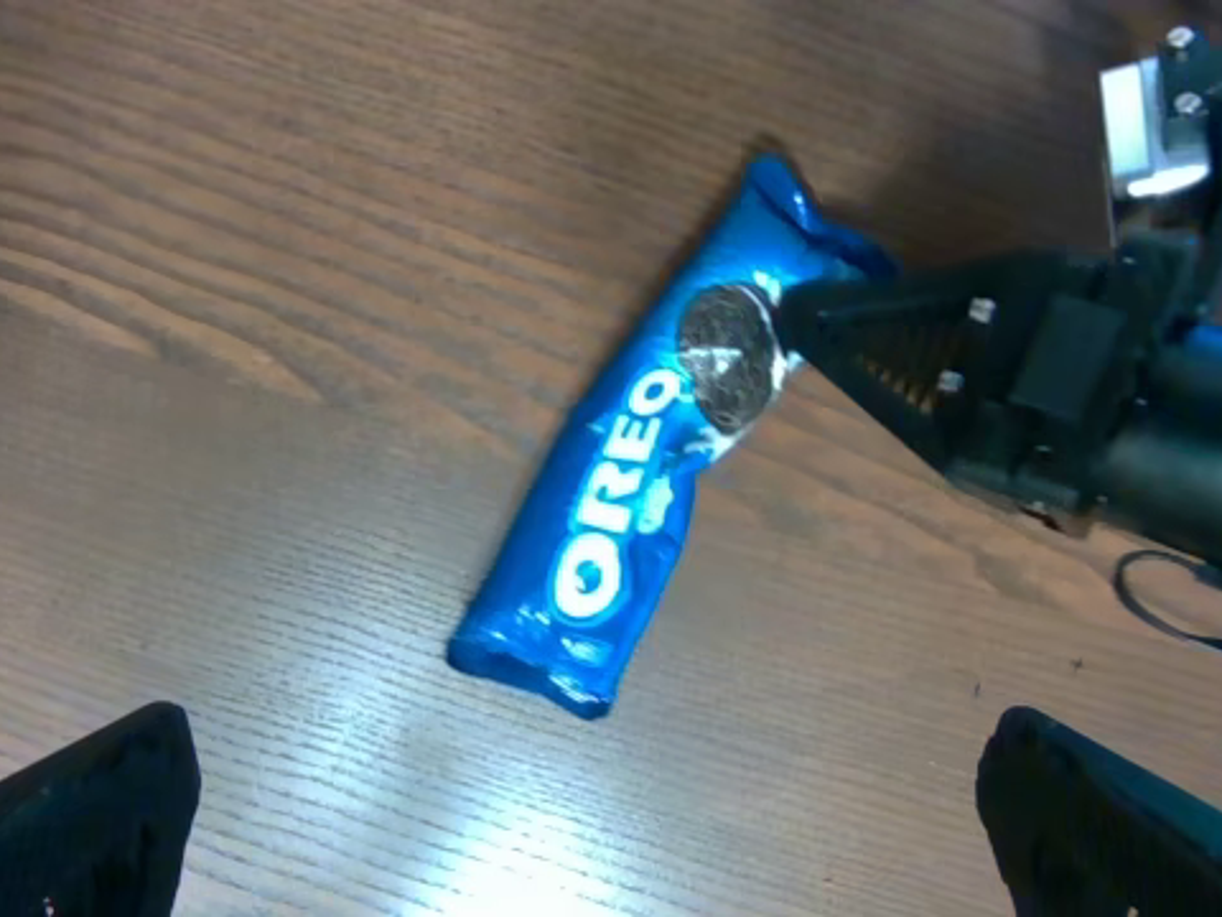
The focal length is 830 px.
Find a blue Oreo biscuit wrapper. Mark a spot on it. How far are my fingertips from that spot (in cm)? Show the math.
Where the fingertips would meet: pixel (577, 754), depth ≈ 9.5 cm
Blue Oreo biscuit wrapper: pixel (563, 607), depth ≈ 27.4 cm
Forward = object depth - fingertip depth = 27.4 - 9.5 = 17.9 cm
Right of the fingertips ≈ -0.6 cm
Down from the fingertips ≈ 1.5 cm
Straight-line distance = √(forward² + right² + down²) = √(17.9² + (-0.6)² + 1.5²) = 18.0 cm
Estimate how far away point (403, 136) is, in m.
0.287
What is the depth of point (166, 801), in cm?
9.4
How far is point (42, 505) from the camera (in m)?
0.293
